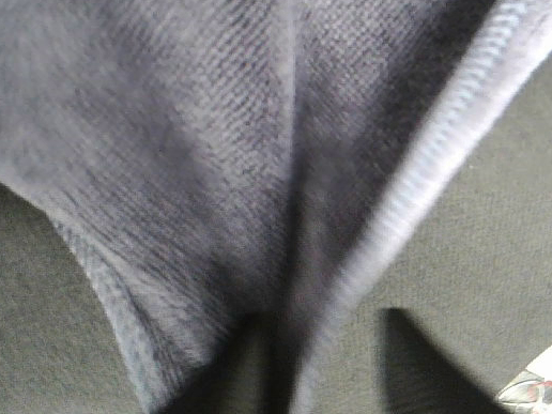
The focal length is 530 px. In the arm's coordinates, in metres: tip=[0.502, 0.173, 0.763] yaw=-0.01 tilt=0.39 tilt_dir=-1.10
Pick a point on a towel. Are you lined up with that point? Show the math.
Towel: at (195, 139)
Going straight down, the gripper lands at: (319, 349)
Offset right in the image ~ -0.022 m
Offset up in the image ~ 0.047 m
Image right, in the arm's axes = (cos(yaw), sin(yaw)) = (cos(-0.01), sin(-0.01)) = (1.000, -0.010)
Image up, in the arm's axes = (-sin(yaw), cos(yaw)) = (0.010, 1.000)
Move = offset right * image right + offset up * image up = -0.022 * (1.000, -0.010) + 0.047 * (0.010, 1.000) = (-0.022, 0.047) m
Goal = tip + move = (0.502, 0.173) + (-0.022, 0.047) = (0.480, 0.220) m
Length of the move = sqrt((-0.022)**2 + 0.047**2) = 0.052 m
Lined up (within 0.02 m)? 0.052 >= 0.02, so no
